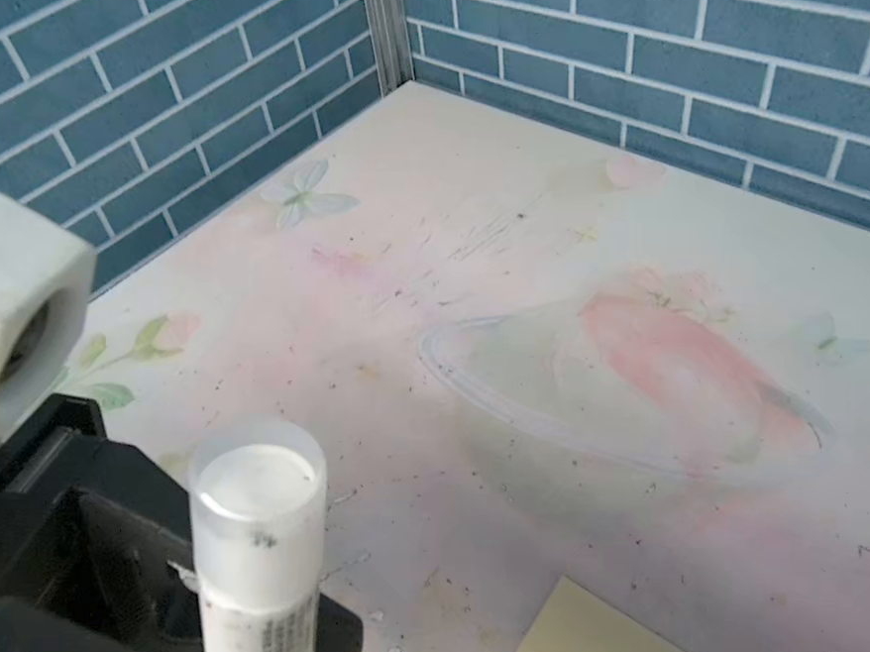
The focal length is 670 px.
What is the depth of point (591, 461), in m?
0.44
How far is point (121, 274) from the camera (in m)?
0.74
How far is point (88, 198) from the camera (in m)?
0.68
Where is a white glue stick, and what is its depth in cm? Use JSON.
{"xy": [261, 561], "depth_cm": 11.9}
